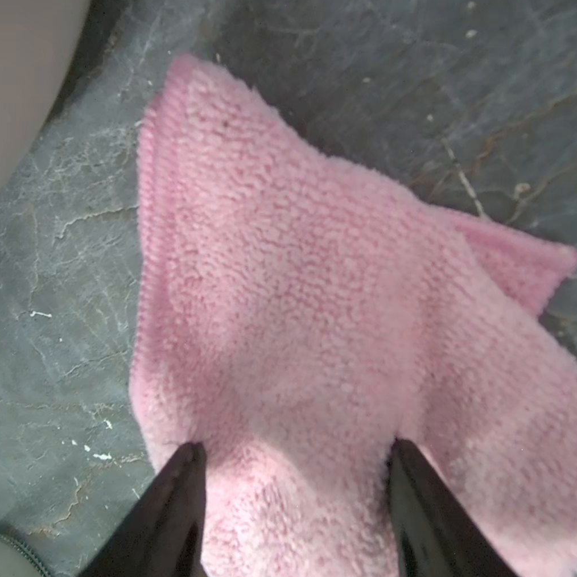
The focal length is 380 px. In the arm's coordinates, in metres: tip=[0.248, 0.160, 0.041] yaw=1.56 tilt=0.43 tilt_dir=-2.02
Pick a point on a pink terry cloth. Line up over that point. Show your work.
Pink terry cloth: pixel (339, 325)
Spot straight below the gripper: (299, 460)
Offset right in the image ≈ 0.007 m
Offset up in the image ≈ 0.033 m
Image right, in the arm's axes = (cos(yaw), sin(yaw)) = (cos(1.56), sin(1.56)) = (0.011, 1.000)
Image up, in the arm's axes = (-sin(yaw), cos(yaw)) = (-1.000, 0.011)
Move = offset right * image right + offset up * image up = 0.007 * (0.011, 1.000) + 0.033 * (-1.000, 0.011) = (-0.033, 0.007) m
Goal = tip + move = (0.248, 0.160) + (-0.033, 0.007) = (0.215, 0.167) m
Distance to move = sqrt((-0.033)^2 + 0.007^2) = 0.034 m
Lined up before moving (within 0.02 m)? 0.034 >= 0.02, so no
